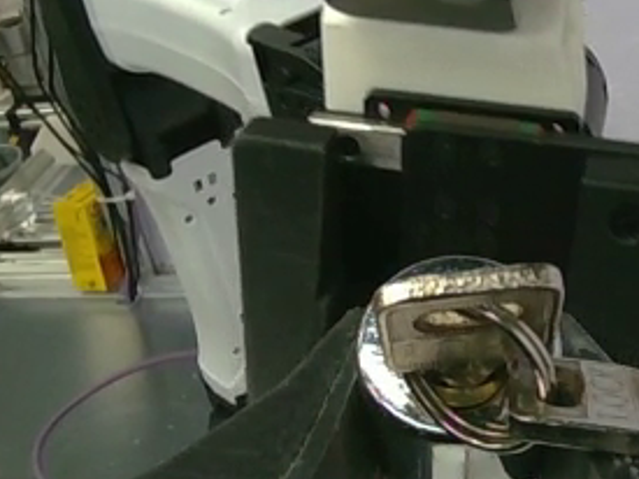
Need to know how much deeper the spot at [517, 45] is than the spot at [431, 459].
2.9 in
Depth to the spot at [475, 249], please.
7.9 in
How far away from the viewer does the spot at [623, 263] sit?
7.0 in
